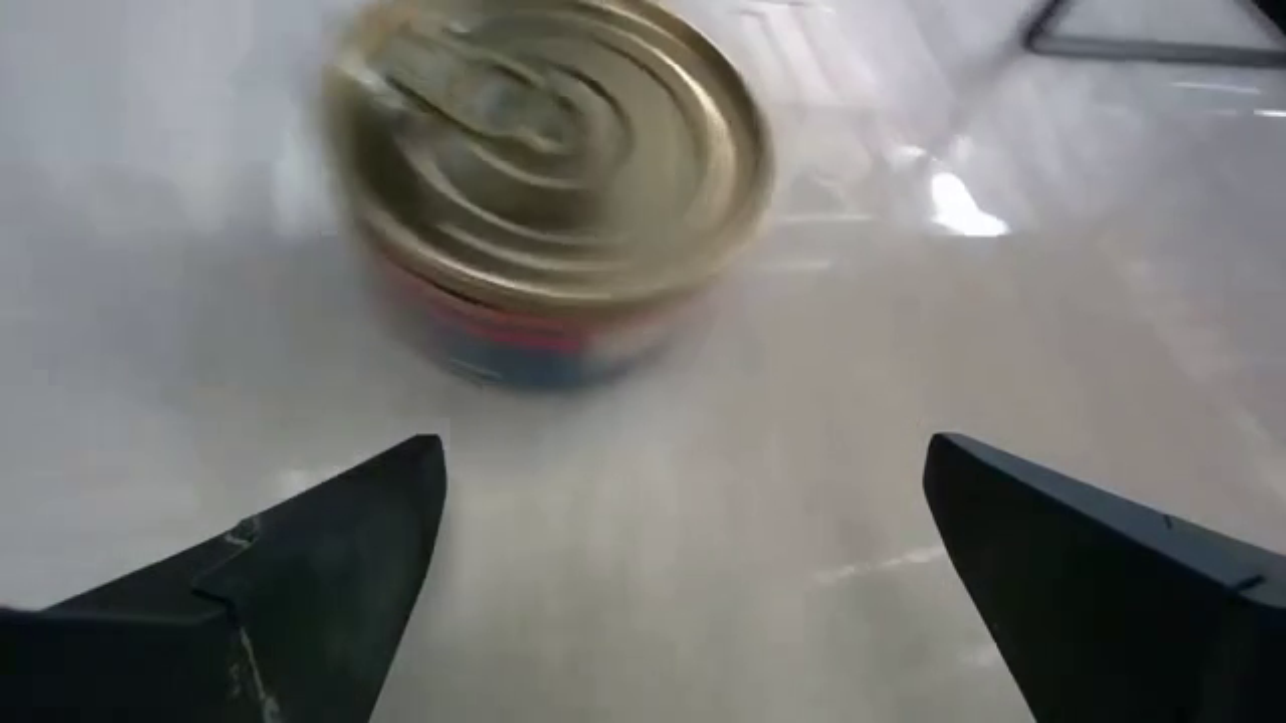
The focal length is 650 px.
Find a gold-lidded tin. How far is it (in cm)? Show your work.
Position in the image: (551, 129)
Edges: (346, 189), (768, 189)
Apparent size = 768 - 346 = 422 px
Actual size ≈ 7.6 cm
Depth = focal length * actual size / apparent size = 650 * 7.6 / 422 = 11.7 cm
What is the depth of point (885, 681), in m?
0.133
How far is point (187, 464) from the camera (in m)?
0.120
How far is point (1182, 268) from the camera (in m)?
0.231
